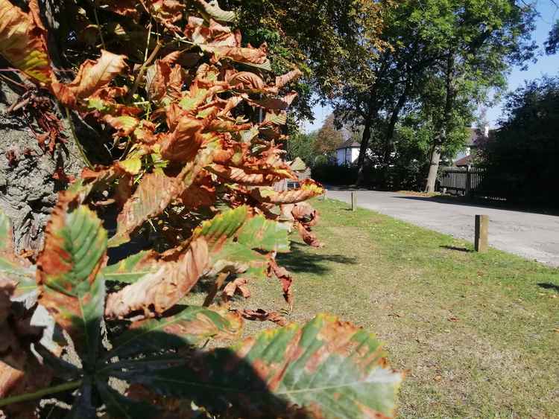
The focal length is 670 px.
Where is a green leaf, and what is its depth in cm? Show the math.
Pixel: (74, 274)
Edge pixels: (68, 202), (85, 360)
Size in pixels = sqrt((85 - 68)^2 + (360 - 202)^2) = 159 px
Physical size ≈ 13.8 cm
Depth = focal length * physical size / size in pixels = 670 * 13.8 / 159 = 58.2 cm
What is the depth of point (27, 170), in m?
0.70
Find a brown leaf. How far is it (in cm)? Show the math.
Pixel: (161, 285)
Edge pixels: (109, 317), (207, 254)
Size in pixels = sqrt((207 - 109)^2 + (317 - 254)^2) = 117 px
Physical size ≈ 10.4 cm
Depth = focal length * physical size / size in pixels = 670 * 10.4 / 117 = 59.6 cm
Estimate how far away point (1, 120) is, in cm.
69.3
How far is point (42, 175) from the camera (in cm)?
71.2
